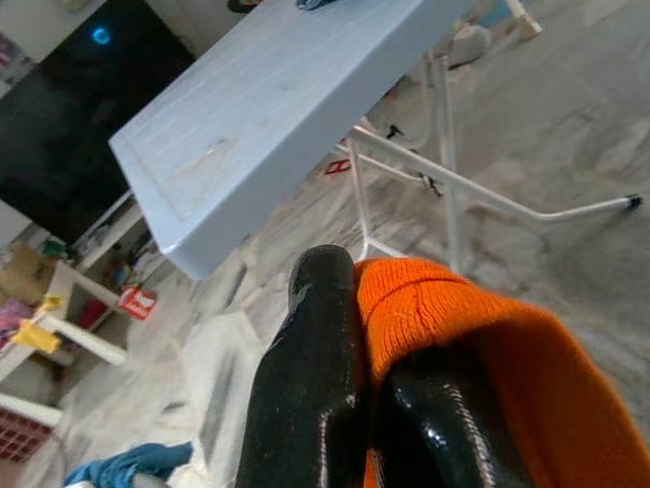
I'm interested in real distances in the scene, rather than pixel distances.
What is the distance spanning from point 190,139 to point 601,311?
0.81m

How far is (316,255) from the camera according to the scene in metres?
0.08

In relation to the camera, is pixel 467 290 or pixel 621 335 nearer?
pixel 467 290

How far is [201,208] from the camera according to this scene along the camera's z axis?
1.319 feet

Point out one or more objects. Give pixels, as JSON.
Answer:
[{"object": "orange cloth", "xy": [486, 351]}]

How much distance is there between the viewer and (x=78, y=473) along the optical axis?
0.47 meters

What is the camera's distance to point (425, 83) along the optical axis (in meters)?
0.74

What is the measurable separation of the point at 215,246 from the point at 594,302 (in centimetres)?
78.5

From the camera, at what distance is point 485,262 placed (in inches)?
41.49

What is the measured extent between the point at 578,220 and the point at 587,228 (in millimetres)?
32

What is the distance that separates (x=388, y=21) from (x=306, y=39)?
16.8 centimetres

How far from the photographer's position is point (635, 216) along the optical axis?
0.90 metres

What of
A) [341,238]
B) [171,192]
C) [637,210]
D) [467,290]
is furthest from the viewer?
[341,238]

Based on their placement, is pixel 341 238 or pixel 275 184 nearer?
pixel 275 184

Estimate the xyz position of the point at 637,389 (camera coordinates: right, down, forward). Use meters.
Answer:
(0.537, 0.251, 0.733)

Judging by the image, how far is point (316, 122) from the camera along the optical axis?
40.5 cm

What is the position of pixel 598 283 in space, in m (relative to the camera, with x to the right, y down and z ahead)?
(0.553, 0.081, 0.863)

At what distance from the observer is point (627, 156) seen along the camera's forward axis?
100.2cm
